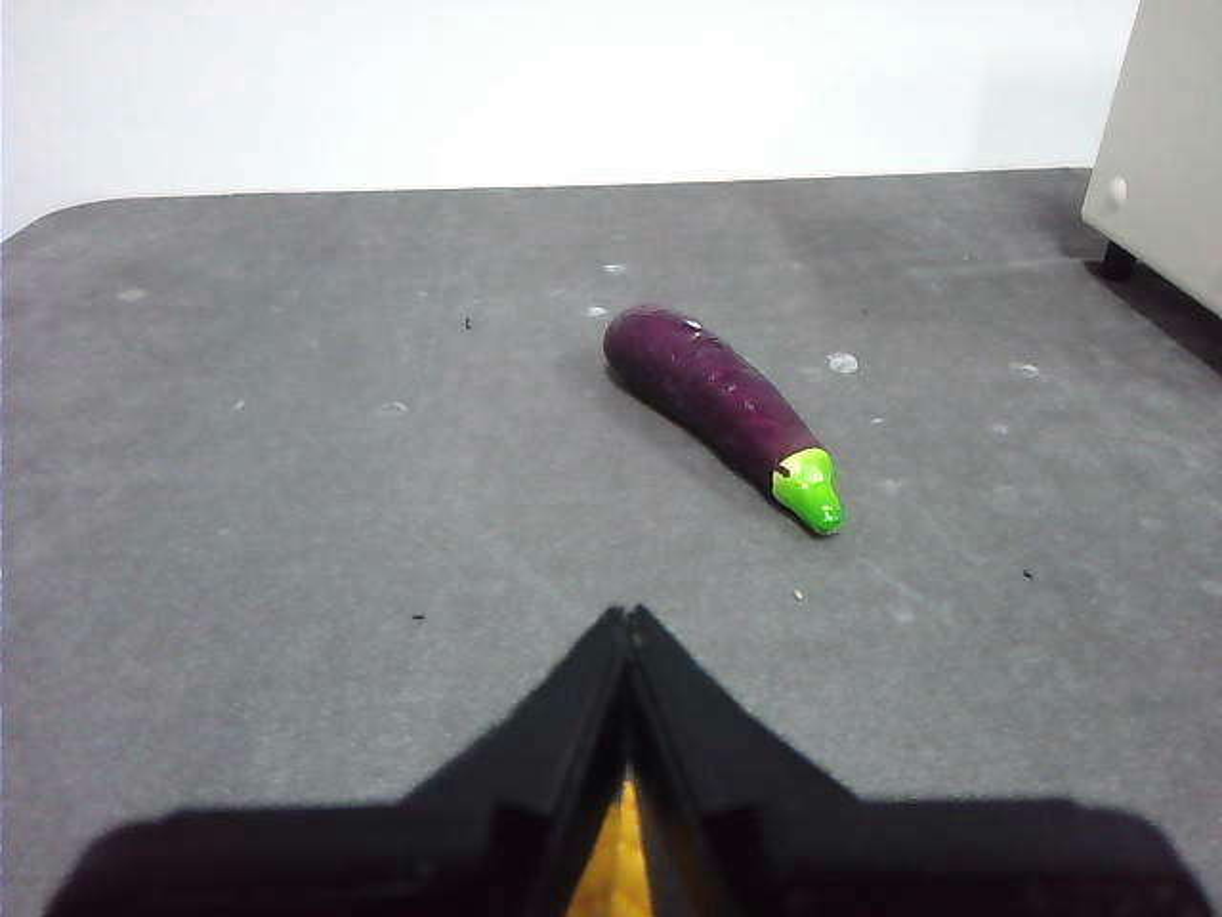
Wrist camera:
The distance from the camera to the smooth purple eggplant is 36.8 cm.
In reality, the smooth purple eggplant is 3.9 cm wide.
